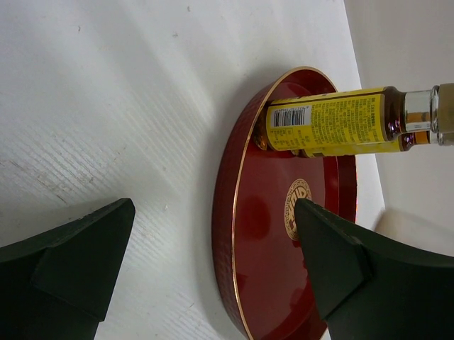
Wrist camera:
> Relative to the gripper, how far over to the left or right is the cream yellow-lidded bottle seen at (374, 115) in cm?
Right by 10.2 centimetres.
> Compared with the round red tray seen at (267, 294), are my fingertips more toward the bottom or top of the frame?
Top.
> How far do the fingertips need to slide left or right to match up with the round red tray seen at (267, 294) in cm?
Right by 4.9 centimetres.
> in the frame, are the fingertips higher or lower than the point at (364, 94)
Lower.
